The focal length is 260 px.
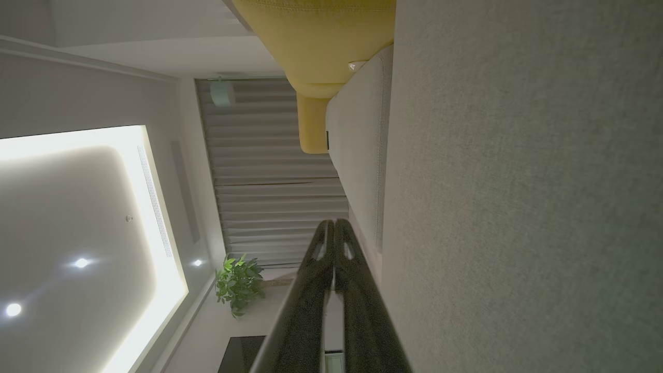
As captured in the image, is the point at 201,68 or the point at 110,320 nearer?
the point at 110,320

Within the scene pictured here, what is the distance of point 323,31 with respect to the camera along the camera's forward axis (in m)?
0.553

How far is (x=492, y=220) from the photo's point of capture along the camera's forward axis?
16.2 centimetres

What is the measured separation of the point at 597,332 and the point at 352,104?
0.864 metres

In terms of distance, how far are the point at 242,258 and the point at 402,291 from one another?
160.37 inches

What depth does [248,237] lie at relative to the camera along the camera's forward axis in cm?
428.5

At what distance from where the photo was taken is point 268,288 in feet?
13.186

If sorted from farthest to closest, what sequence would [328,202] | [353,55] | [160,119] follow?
[328,202], [160,119], [353,55]

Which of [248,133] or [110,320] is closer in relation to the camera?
[110,320]

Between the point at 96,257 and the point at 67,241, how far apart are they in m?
0.327

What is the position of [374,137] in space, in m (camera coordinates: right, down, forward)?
(0.107, -0.176, 0.646)

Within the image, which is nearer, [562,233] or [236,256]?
[562,233]

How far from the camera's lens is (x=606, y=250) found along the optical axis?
100mm

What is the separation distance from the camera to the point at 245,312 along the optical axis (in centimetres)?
352.9

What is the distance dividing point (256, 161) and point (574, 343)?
406.1 cm

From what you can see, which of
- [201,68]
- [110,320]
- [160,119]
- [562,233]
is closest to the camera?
[562,233]

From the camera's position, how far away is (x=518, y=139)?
13.9cm

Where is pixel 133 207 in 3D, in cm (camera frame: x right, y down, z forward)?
(-209.3, 0.9, 264.3)

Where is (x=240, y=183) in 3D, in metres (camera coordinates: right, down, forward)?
(-1.428, -0.376, 3.986)

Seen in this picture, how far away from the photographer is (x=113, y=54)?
6.255 ft

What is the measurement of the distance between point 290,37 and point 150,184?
3.006 metres

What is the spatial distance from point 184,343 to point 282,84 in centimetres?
357.7

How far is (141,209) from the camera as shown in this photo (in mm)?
2779
